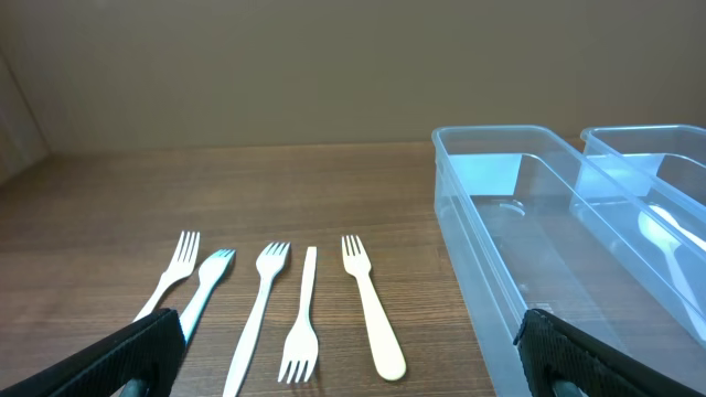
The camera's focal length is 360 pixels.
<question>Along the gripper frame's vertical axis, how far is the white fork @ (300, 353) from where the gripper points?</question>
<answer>Should be 156 mm down.</answer>
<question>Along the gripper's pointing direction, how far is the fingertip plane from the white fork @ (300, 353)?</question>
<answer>About 125 mm, forward only.</answer>
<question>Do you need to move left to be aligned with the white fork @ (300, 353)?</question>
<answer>Yes</answer>
